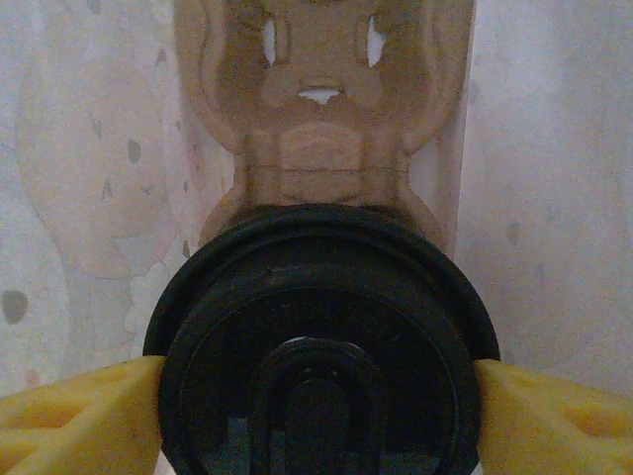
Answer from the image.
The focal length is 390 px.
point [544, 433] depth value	0.06 m.
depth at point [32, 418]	0.07 m.
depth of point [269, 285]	0.08 m.
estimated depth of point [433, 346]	0.08 m.
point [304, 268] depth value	0.08 m.
